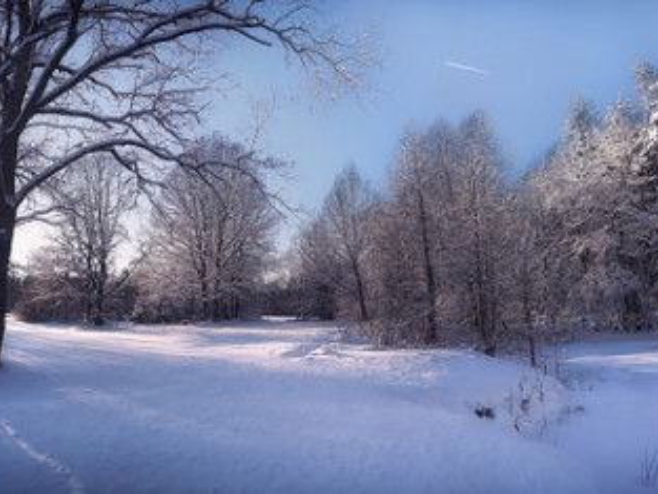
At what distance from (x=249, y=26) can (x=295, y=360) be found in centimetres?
637

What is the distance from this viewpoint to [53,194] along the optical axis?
48.4 feet

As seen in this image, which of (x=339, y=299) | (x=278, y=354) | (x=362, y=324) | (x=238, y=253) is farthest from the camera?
(x=238, y=253)

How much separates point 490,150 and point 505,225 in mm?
6316

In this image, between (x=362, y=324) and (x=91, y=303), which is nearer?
(x=362, y=324)

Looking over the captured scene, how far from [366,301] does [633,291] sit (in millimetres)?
13761

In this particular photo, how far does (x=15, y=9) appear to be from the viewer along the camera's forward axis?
11.7 meters

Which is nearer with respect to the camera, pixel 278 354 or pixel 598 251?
pixel 278 354

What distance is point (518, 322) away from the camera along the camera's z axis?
19.0m

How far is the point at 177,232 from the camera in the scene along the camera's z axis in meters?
39.2

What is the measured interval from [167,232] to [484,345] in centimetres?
2513

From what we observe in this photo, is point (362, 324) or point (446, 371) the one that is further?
point (362, 324)

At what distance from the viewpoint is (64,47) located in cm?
929

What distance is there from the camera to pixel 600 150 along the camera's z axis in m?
34.6

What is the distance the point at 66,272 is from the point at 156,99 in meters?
28.6

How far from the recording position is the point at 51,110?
11.7 m

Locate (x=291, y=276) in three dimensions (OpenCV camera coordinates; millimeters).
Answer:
(-3005, 2356, 55723)

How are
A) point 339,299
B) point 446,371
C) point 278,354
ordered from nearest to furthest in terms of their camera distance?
point 446,371 → point 278,354 → point 339,299

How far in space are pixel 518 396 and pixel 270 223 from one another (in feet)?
103

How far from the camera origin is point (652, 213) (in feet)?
110

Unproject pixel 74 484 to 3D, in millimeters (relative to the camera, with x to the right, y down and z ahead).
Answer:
(-2258, 2111, 6220)

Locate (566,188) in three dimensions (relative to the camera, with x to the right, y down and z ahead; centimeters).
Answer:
(1192, -295, 3484)

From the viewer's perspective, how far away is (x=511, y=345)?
63.3 feet
